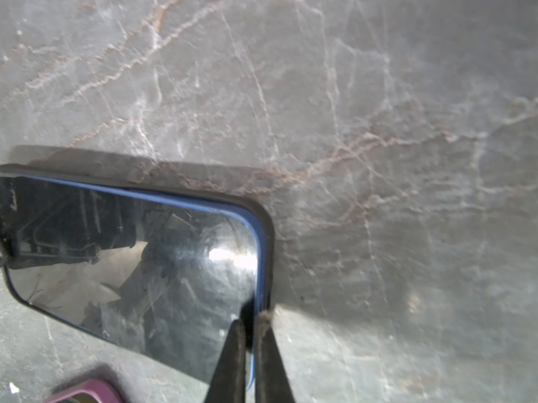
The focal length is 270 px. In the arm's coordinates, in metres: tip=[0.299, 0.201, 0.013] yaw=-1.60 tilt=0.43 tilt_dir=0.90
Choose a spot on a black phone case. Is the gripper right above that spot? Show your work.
Black phone case: at (268, 244)
Going straight down, the gripper lands at: (259, 304)
Error right in the picture ≈ 0.003 m
Error up in the picture ≈ 0.025 m
Picture right, in the arm's axes = (cos(yaw), sin(yaw)) = (cos(-1.60), sin(-1.60)) = (-0.029, -1.000)
Picture up, in the arm's axes = (-sin(yaw), cos(yaw)) = (1.000, -0.029)
Move = error right · picture right + error up · picture up = 0.003 · (-0.029, -1.000) + 0.025 · (1.000, -0.029) = (0.025, -0.004) m
Goal = tip + move = (0.299, 0.201) + (0.025, -0.004) = (0.324, 0.197) m
Length of the move = √(0.025² + (-0.004)²) = 0.025 m
Lined up (within 0.02 m)? 0.025 ≥ 0.02, so no
